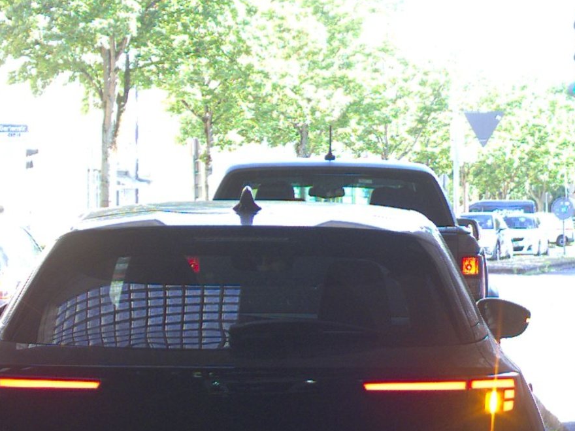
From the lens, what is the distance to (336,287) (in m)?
5.79

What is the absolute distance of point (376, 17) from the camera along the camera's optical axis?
248 feet

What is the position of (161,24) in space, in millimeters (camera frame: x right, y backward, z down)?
(-3138, -56370, -4750)

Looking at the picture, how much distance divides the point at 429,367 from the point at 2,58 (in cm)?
5465

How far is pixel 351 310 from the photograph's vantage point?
19.9 ft

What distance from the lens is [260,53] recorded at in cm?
5978

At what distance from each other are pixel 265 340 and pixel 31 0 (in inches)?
2054

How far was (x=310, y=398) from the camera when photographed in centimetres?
584

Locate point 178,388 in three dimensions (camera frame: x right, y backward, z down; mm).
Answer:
(-285, -5845, 447)

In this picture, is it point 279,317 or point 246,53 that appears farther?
point 246,53

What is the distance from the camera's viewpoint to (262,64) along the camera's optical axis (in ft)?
198

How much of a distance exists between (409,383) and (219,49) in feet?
181

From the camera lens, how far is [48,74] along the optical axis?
2388 inches

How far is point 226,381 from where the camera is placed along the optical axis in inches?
231

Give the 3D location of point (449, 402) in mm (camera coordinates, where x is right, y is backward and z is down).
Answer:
(428, -5911, 492)

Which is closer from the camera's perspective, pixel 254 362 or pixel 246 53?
pixel 254 362

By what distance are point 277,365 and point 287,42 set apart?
5506cm

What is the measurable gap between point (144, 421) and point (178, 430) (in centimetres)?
9

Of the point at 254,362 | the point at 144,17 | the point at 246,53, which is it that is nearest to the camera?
the point at 254,362

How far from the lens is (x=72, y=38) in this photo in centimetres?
5367

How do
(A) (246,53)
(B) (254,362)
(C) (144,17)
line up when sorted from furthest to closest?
(A) (246,53) > (C) (144,17) > (B) (254,362)

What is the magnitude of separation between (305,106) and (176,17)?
1389 centimetres
